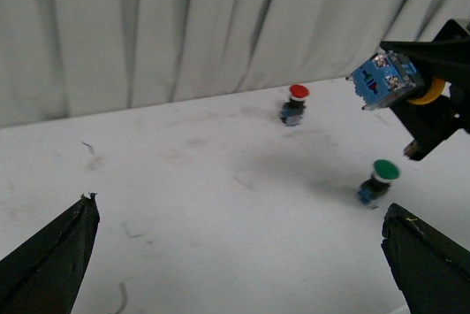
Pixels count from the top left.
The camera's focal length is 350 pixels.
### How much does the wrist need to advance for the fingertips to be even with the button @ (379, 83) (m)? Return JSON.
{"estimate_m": 0.14}

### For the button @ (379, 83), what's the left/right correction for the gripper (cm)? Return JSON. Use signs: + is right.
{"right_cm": 11}

